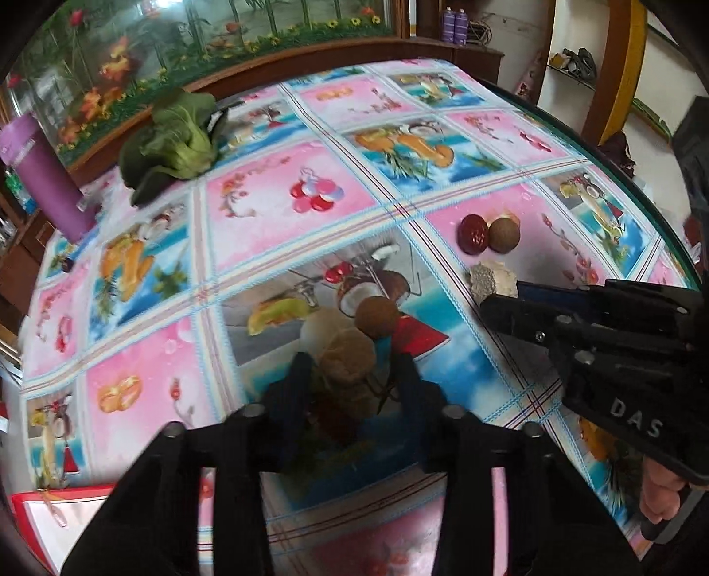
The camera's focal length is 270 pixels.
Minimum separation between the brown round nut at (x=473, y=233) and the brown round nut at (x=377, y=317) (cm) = 6.4
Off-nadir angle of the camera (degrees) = 31
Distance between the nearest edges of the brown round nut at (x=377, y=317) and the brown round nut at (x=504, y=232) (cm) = 8.0
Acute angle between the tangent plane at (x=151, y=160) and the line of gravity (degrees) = 38
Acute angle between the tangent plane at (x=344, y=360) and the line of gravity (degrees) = 84
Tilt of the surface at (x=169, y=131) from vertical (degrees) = 27
